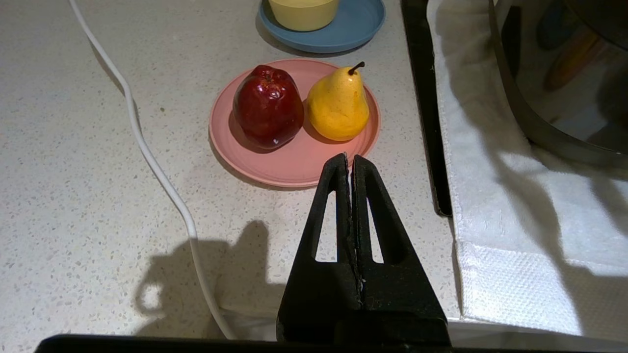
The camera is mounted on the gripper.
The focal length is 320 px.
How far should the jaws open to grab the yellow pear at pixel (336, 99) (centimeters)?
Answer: 6.5
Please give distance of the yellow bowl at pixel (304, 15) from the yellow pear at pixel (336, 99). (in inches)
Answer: 8.3
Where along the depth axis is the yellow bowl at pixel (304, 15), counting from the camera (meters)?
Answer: 0.467
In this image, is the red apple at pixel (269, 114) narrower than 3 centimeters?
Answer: no
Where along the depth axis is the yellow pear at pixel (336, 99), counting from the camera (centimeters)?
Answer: 33.3
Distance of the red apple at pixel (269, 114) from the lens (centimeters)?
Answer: 31.7
